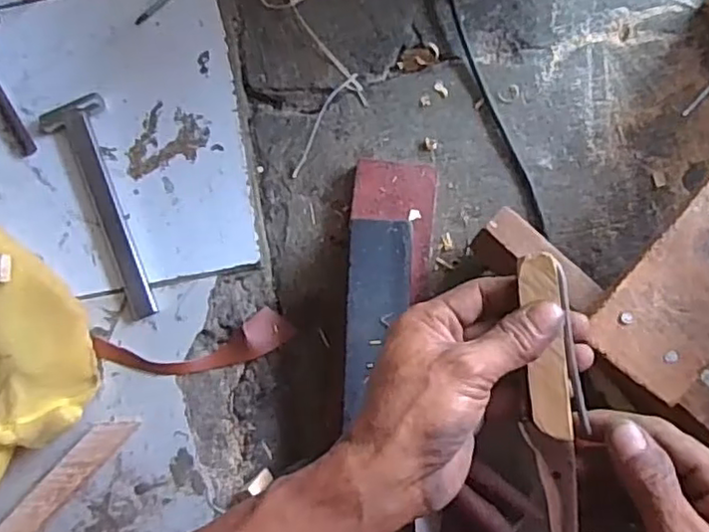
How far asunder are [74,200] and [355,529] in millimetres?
432

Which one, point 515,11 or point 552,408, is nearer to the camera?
point 552,408

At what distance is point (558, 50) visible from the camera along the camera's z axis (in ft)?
1.939

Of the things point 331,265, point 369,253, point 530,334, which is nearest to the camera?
point 530,334

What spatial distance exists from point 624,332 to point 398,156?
253mm

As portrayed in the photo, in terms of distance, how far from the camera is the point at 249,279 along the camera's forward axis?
59.6cm

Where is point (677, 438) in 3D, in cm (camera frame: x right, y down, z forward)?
(16.5, 8.8, 33.4)

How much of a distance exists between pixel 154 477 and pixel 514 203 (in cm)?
39.7

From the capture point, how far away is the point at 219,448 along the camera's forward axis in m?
0.581

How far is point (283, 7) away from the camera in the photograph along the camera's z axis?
618 millimetres

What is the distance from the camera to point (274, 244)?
1.976ft

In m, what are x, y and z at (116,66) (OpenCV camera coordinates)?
(-0.227, -0.191, 0.622)

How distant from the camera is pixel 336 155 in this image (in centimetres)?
60.1

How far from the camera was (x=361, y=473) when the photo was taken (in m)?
0.309

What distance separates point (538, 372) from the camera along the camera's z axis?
351 millimetres

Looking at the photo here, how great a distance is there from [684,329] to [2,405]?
53.4cm

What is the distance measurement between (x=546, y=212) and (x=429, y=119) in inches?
5.30

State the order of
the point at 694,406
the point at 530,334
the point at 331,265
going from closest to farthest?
the point at 530,334 < the point at 694,406 < the point at 331,265

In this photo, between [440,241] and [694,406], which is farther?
[440,241]

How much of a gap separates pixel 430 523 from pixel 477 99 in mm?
373

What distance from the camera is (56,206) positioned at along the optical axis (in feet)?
1.983

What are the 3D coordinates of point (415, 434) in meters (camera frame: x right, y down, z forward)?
(0.029, 0.079, 0.309)

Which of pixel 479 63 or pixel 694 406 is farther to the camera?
pixel 479 63
